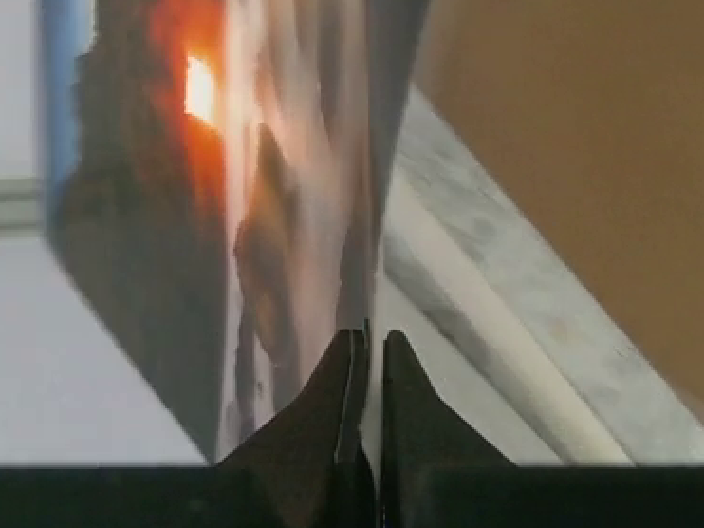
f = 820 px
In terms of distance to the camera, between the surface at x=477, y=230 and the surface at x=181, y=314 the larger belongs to the surface at x=477, y=230.
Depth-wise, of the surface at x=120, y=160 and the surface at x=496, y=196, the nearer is the surface at x=120, y=160.
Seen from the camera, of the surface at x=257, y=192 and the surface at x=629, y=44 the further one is the surface at x=629, y=44.
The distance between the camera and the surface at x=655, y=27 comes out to 32.4 cm.
